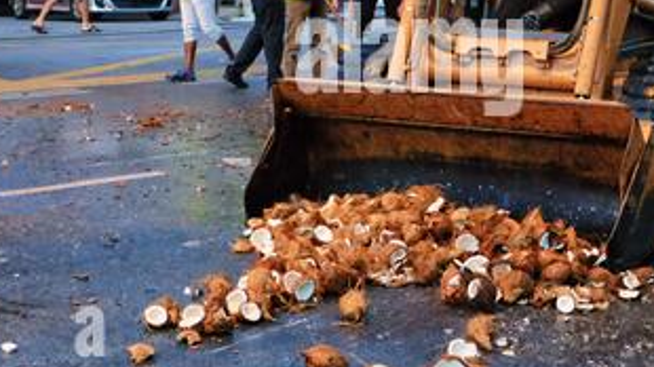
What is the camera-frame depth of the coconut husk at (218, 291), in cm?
528.1
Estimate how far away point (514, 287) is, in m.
5.44
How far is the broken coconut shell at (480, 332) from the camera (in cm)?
494.3
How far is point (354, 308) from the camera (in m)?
5.20
